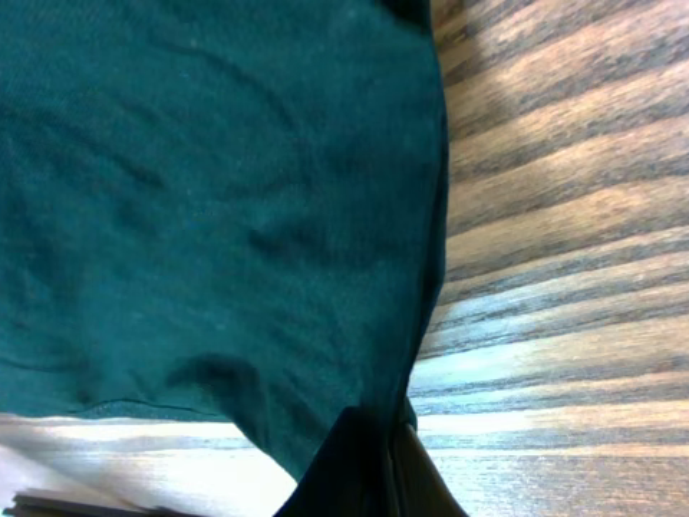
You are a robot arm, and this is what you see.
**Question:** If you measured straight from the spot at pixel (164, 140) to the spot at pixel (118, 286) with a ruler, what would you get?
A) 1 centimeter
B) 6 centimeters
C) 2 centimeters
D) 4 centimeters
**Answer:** B

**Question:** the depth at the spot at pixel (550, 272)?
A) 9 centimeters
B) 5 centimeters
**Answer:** A

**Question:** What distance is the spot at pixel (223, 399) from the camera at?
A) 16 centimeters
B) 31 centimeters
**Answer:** A

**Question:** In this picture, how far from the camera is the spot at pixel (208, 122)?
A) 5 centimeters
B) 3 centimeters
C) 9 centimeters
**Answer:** C

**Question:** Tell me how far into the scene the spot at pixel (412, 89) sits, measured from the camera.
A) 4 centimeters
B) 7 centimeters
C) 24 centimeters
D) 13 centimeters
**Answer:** B

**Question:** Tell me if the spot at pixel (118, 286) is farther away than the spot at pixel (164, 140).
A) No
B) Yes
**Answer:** B

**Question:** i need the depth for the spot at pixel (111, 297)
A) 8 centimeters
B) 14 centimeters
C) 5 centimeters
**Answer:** B

